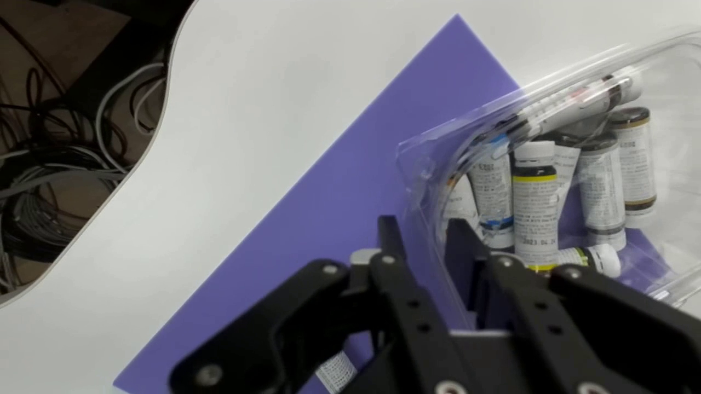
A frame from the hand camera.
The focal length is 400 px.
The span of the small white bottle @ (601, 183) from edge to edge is 2.6 centimeters.
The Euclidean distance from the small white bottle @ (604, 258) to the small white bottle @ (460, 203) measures 9.8 centimeters.
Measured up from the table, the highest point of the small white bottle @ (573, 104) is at 1.6 centimeters.
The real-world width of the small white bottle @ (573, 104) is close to 2.2 centimeters.
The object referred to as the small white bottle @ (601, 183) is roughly 7.3 centimeters long.
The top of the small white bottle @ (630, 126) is 1.8 centimeters above the table.
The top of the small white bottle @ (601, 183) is 2.0 centimeters above the table.
